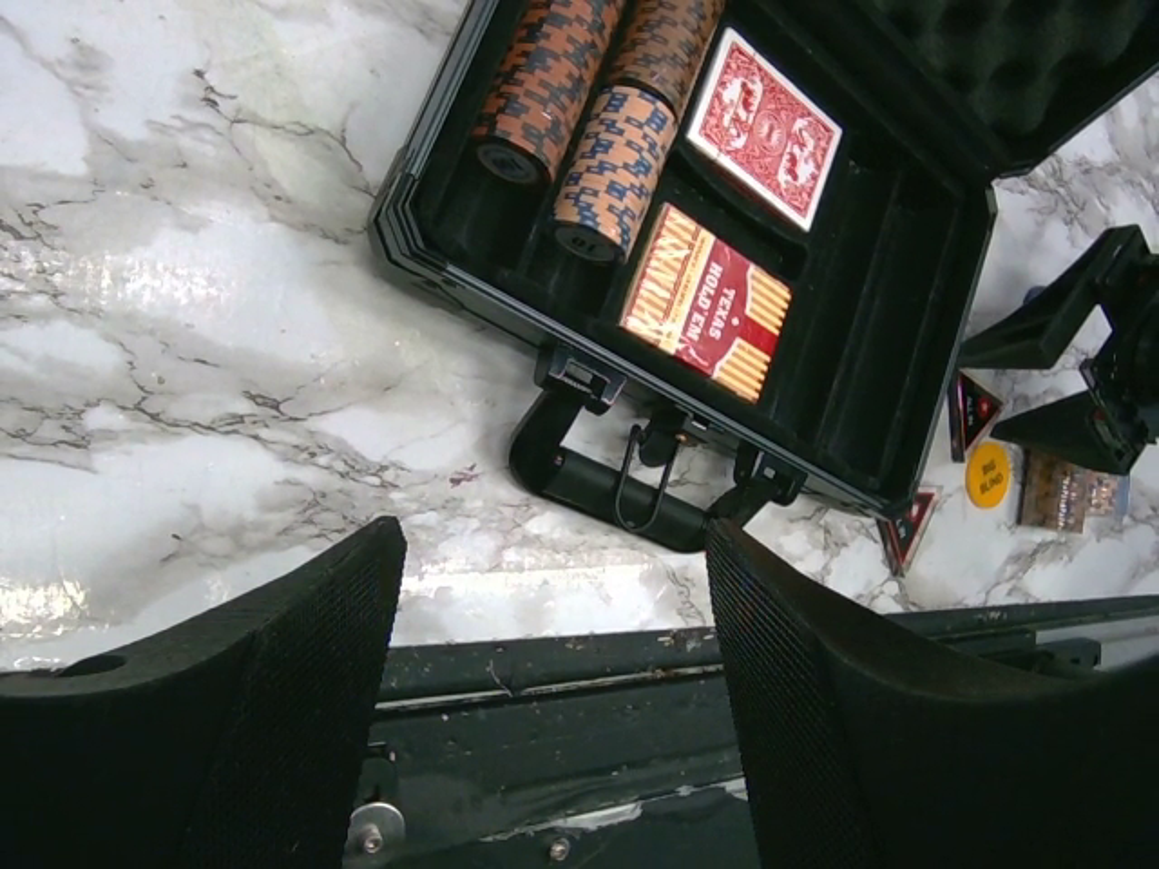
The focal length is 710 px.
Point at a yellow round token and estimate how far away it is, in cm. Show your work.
Location: (987, 471)
Opposite edges: (989, 442), (989, 507)
Size in pixels = 507 - 442 = 65 px
True size ≈ 4.8 cm
Depth = focal length × true size / size in pixels = 710 × 4.8 / 65 = 52.4 cm
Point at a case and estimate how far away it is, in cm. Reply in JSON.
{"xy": [951, 95], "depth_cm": 38.2}
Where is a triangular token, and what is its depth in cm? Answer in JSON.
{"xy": [975, 406], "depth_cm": 50.0}
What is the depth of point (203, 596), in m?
0.27
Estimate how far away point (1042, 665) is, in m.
0.55
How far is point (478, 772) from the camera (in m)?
0.33
